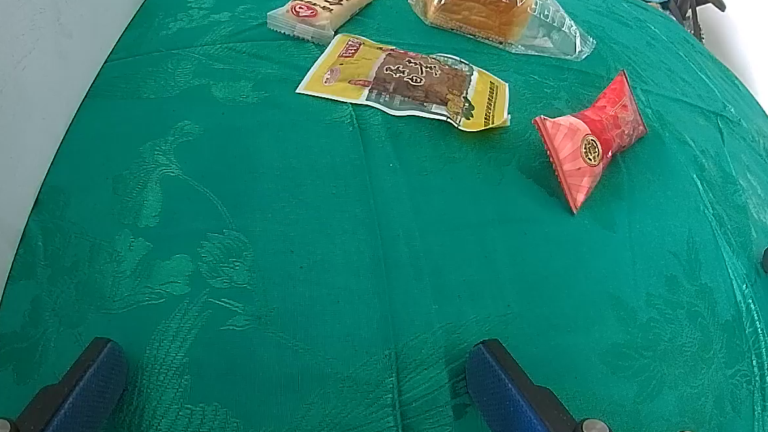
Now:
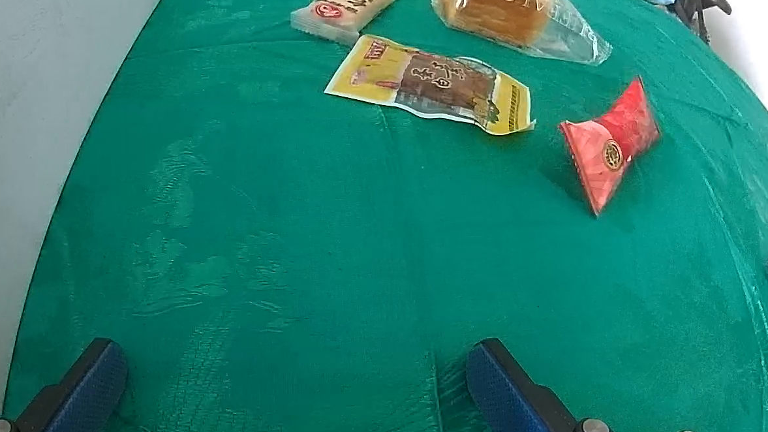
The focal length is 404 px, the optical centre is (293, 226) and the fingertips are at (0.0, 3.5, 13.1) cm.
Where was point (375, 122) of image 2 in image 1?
[345, 120]
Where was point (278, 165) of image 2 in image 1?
[246, 164]
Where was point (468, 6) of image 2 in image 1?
[447, 3]
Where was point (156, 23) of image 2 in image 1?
[137, 26]
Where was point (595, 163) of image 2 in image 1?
[572, 158]
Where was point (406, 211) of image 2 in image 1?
[372, 208]
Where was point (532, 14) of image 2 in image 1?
[512, 9]
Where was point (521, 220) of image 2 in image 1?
[493, 218]
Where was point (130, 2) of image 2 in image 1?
[116, 4]
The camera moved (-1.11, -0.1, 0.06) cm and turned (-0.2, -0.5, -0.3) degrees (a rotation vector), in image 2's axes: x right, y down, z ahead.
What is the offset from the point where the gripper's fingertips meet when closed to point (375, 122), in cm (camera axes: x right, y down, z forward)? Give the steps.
Match in image 1: (345, 120)
Lens distortion: small
Without the rotation = (345, 120) rotated by (0.2, 0.5, 0.3) degrees = (349, 119)
Shift in x = 349 - 375 = -26 px
Pixels from centre = 349 - 293 = 56 px
Depth = (focal length × move right - pixels from centre × move ahead) / shift = (404 × (-1.11) - 56 × 0.06) / (-26) = (-448.44 - 3.36) / (-26) = -451.8 / (-26) = 17.4 cm
Right of the camera ≈ 3.6 cm
Down from the camera ≈ -4.7 cm
From the fingertips = (right, down, depth) - fingertips = (3.6, -4.7, 17.4) - (0.0, 3.5, 13.1) = (3.6, -8.2, 4.3) cm
Between the fingers? no
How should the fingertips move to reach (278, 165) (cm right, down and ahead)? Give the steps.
Match in image 1: (246, 164)
Lens distortion: small
Without the rotation = (246, 164) rotated by (0.2, 0.5, 0.3) degrees = (250, 162)
Shift in x = 250 - 278 = -28 px
Pixels from centre = 250 - 293 = -43 px
Depth = (focal length × move right - pixels from centre × move ahead) / shift = (404 × (-1.11) - (-43) × 0.06) / (-28) = (-448.44 - (-2.58)) / (-28) = -445.86 / (-28) = 15.9 cm
Right of the camera = (x - centre x) × depth / focal length = (278 - 293) × 15.9 / 404 = -0.6 cm
Down from the camera = (y - centre y) × depth / focal length = (165 - 226) × 15.9 / 404 = -2.4 cm
From the fingertips = (right, down, depth) - fingertips = (-0.6, -2.4, 15.9) - (0.0, 3.5, 13.1) = (-0.6, -5.9, 2.8) cm
Between the fingers? no
